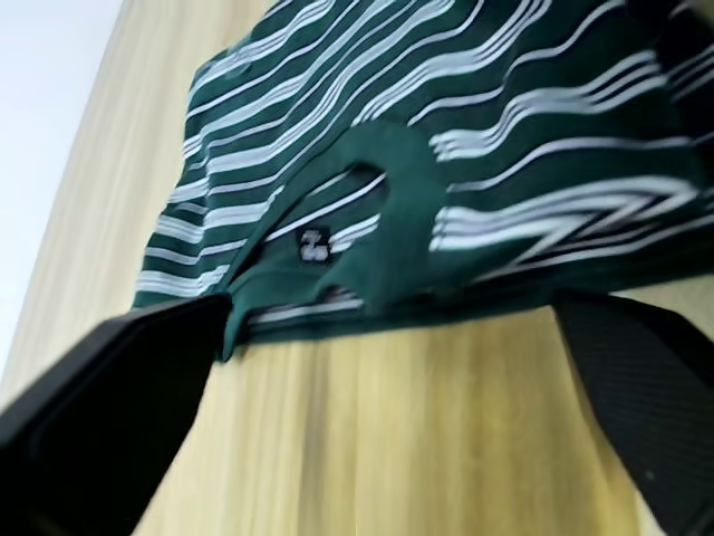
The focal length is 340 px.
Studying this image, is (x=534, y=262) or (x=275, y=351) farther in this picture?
(x=275, y=351)

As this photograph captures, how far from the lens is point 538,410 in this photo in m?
0.096

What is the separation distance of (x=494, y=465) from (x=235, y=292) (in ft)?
0.439

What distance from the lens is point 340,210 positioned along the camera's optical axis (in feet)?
0.478

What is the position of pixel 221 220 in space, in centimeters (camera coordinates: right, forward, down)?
(-8.6, 20.1, -3.9)

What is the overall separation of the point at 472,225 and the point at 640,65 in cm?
6.3

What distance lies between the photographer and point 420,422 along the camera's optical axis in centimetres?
11.4

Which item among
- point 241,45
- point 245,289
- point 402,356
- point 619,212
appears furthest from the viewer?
point 241,45

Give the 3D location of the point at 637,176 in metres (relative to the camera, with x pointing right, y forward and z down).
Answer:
(0.059, 0.073, -0.024)

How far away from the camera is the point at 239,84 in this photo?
236 mm

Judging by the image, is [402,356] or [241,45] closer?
[402,356]

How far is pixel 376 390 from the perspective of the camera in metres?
0.126

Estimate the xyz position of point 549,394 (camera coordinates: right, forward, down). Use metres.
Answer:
(0.052, 0.095, 0.030)

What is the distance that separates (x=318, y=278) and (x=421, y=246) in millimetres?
64

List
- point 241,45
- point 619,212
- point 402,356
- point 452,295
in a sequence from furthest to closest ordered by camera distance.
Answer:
point 241,45 → point 402,356 → point 452,295 → point 619,212

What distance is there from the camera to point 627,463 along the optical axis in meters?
0.063

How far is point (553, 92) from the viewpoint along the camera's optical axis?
3.82 inches

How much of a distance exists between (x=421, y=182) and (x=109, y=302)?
289 millimetres

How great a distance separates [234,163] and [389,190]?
13.8cm

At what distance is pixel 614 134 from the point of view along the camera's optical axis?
8.1 centimetres

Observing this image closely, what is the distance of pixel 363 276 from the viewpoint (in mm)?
101

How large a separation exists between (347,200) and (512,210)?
80 millimetres
